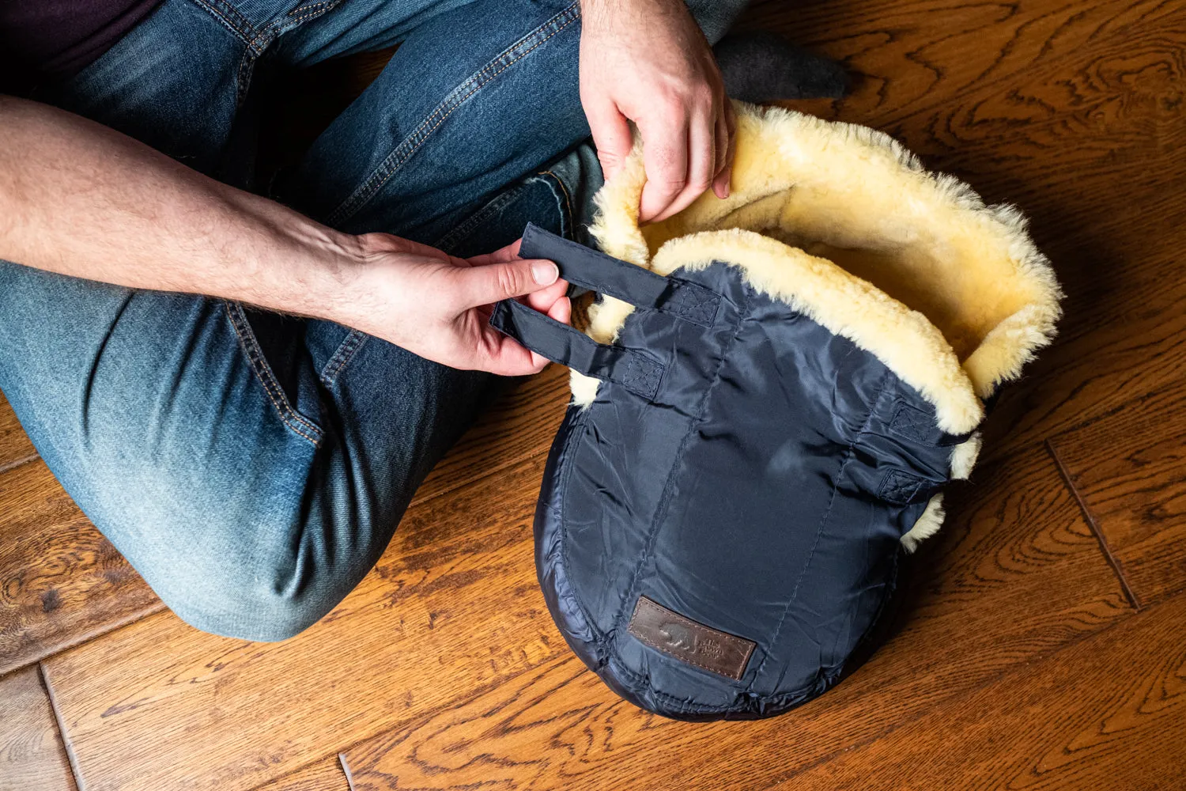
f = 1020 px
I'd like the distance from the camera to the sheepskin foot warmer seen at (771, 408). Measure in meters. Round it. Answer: 0.66 meters
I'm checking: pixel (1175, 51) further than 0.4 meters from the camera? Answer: Yes
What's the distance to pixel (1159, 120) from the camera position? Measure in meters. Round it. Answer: 0.87 meters
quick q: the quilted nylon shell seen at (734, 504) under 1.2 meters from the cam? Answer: Yes
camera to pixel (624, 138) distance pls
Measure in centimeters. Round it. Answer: 66 centimeters
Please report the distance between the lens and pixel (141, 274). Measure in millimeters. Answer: 643 millimeters
